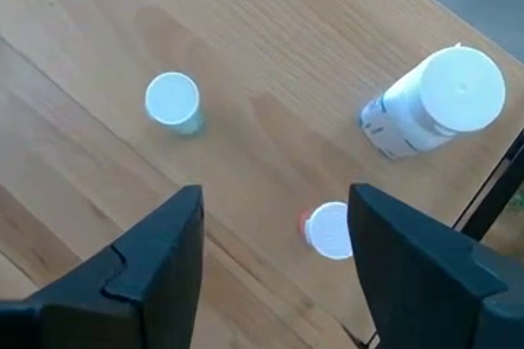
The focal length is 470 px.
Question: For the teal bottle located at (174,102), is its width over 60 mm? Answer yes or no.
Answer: No.

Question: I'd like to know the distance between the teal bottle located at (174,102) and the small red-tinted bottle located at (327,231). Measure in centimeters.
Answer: 9.5 cm.

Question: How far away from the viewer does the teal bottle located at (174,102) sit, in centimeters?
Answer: 23.0 cm.

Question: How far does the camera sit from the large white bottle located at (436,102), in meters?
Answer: 0.207 m.

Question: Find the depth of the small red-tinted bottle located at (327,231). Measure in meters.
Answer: 0.220 m.

